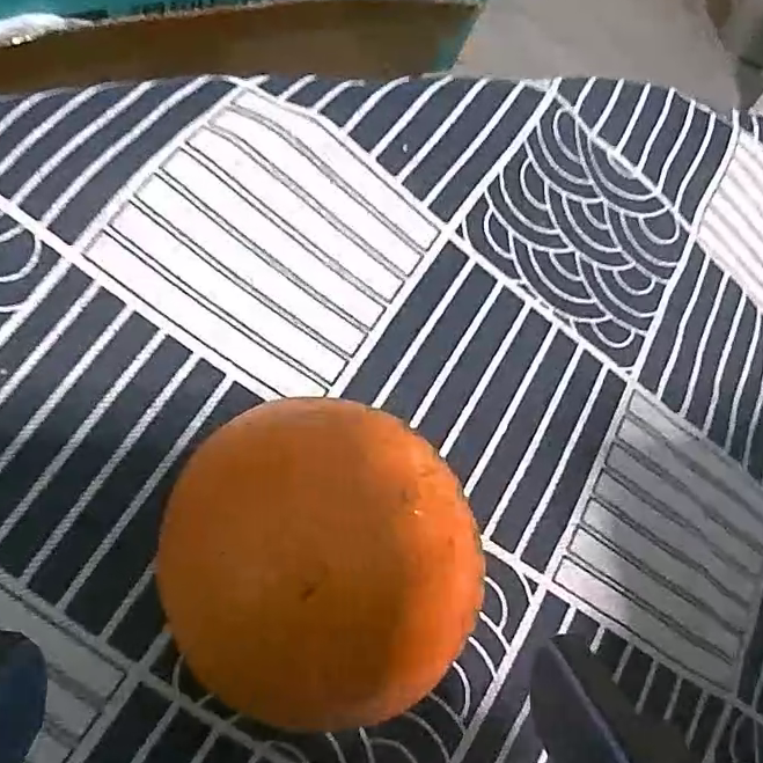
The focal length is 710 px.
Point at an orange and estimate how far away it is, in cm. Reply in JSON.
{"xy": [317, 572], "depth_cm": 10.8}
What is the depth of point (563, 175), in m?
0.207
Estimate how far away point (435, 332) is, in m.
0.191
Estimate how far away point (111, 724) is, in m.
0.140
